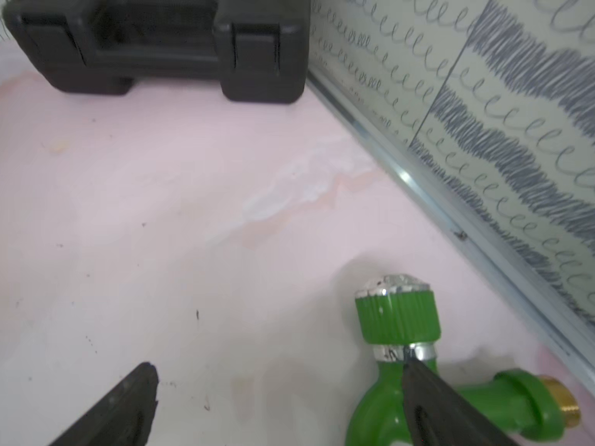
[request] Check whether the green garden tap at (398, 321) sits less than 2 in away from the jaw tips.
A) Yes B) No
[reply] B)
